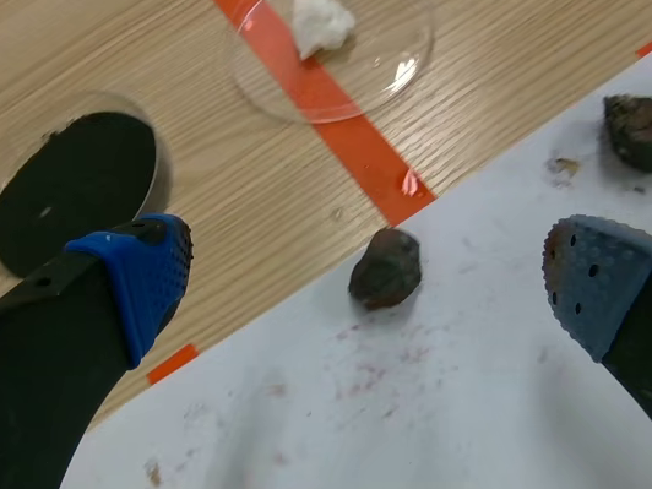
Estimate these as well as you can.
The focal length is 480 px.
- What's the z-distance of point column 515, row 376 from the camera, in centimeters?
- 14.9cm
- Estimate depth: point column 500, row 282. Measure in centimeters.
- 16.0cm
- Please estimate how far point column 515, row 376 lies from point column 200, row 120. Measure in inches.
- 6.3in
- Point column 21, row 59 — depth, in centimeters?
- 25.1cm
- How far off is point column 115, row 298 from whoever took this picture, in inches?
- 3.5in
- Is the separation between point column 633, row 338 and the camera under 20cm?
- yes
